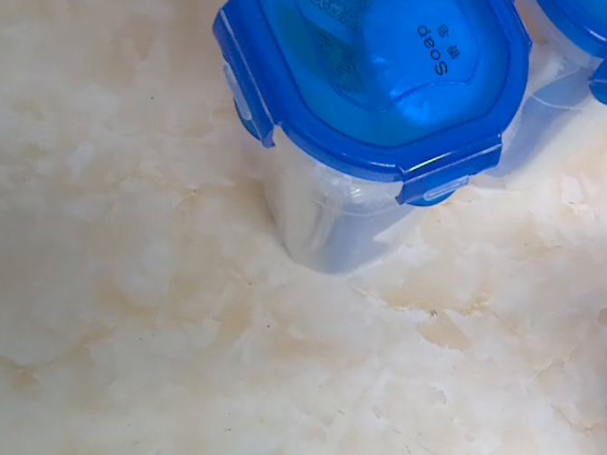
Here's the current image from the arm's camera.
<question>What's the range from the camera to point (x=443, y=362)? A rough figure will do. Reply in plain English.</question>
<answer>The z-distance from the camera to point (x=443, y=362) is 293 millimeters.</answer>
<question>what is distance of the tabletop near (x=4, y=325) to the camera
A rough figure will do. Reply in plain English.</question>
<answer>Measured from the camera, the tabletop near (x=4, y=325) is 291 millimeters away.</answer>
<question>Distance from camera: which is greater, point (x=465, y=90) or point (x=281, y=337)? Reply in plain English.</question>
<answer>Between point (x=465, y=90) and point (x=281, y=337), the greater distance from the camera belongs to point (x=281, y=337).</answer>
<question>Report the depth value at point (x=46, y=370). A rough figure will do. Reply in plain English.</question>
<answer>The distance from the camera to point (x=46, y=370) comes out to 286 millimeters.</answer>
<question>What's the depth to point (x=484, y=64)? A rough figure will do. Reply in plain English.</question>
<answer>The distance from the camera to point (x=484, y=64) is 176 millimeters.</answer>
<question>Report the point-to-point distance between the tabletop near (x=4, y=325) and point (x=281, y=337). A rough figure will do. Reply in plain English.</question>
<answer>The distance of the tabletop near (x=4, y=325) from point (x=281, y=337) is about 106 millimeters.</answer>
